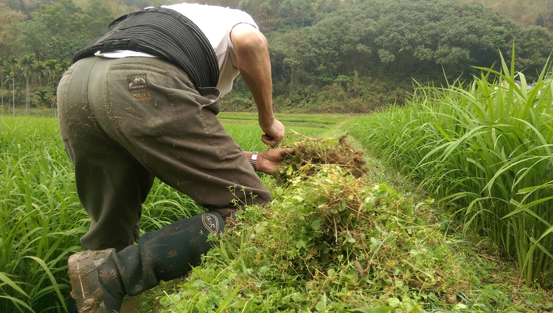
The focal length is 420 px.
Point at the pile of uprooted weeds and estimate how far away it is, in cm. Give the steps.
Pixel: (320, 156)
Endpoints: (276, 168), (364, 152)
Span in pixels = sqrt((364 - 276)^2 + (168 - 152)^2) = 89 px
Real span: about 29.0 cm
Distance = focal length * real span / span in pixels = 420 * 29.0 / 89 = 136.9 cm
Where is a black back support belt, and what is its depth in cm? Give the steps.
Pixel: (160, 42)
Endpoints: (104, 31), (215, 56)
Span in pixels = sqrt((215 - 104)^2 + (56 - 31)^2) = 114 px
Real span: about 31.3 cm
Distance = focal length * real span / span in pixels = 420 * 31.3 / 114 = 115.3 cm
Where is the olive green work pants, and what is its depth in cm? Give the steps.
Pixel: (147, 145)
Endpoints: (57, 92), (263, 204)
Span in pixels = sqrt((263 - 57)^2 + (204 - 92)^2) = 234 px
Real span: about 62.3 cm
Distance = focal length * real span / span in pixels = 420 * 62.3 / 234 = 111.8 cm
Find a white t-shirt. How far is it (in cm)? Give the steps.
Pixel: (214, 34)
Endpoints: (96, 52), (258, 27)
Span in pixels = sqrt((258 - 96)^2 + (52 - 27)^2) = 164 px
Real span: about 47.4 cm
Distance = focal length * real span / span in pixels = 420 * 47.4 / 164 = 121.4 cm
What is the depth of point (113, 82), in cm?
105.8
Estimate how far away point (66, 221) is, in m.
1.414
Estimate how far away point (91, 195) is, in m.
1.192
